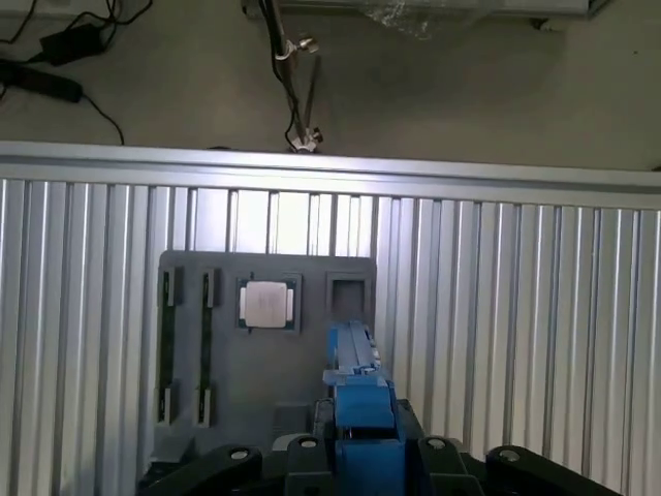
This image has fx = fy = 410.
The surface at (559, 71) or the surface at (22, 273): which one is farther away from the camera?
Answer:
surface at (559, 71)
Is the surface at (511, 59) set back farther from the camera than the surface at (25, 231)?
Answer:
Yes.
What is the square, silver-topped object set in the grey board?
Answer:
A computer processor chip
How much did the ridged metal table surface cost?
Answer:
The photo doesn't show what the metal surface cost, so I can't tell.
What depth would a depth sensor at the camera report for the black adapter located at (63, 44)? Report lengths in cm.
Answer:
119.6
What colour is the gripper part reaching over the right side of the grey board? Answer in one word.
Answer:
Blue
Checking: how far is the surface at (518, 224) from the black adapter located at (63, 44)? Report lengths in cm.
Answer:
139.3
